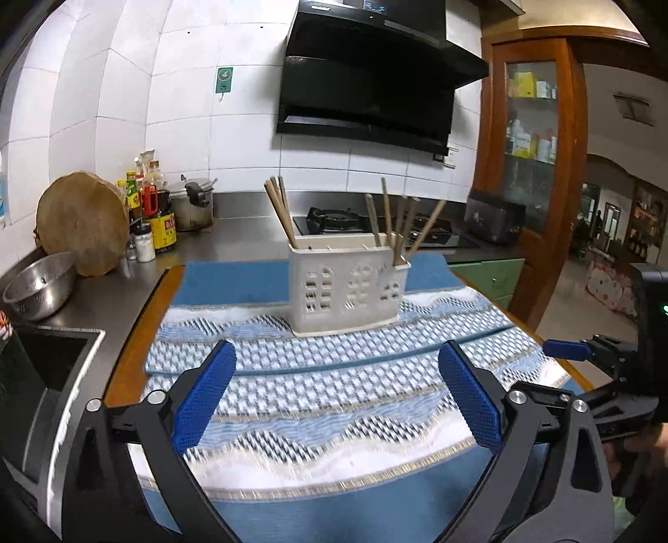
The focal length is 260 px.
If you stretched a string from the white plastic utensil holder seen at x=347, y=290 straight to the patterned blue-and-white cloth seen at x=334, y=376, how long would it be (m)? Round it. 0.13
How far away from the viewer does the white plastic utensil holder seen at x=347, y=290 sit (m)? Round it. 0.38
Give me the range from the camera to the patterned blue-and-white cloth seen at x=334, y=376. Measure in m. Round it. 0.33
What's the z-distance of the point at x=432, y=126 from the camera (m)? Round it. 1.11
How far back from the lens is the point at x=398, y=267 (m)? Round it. 0.40
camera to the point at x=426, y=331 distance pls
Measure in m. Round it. 0.42
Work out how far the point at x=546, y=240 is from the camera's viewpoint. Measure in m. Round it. 0.99
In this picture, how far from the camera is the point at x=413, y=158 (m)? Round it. 1.25
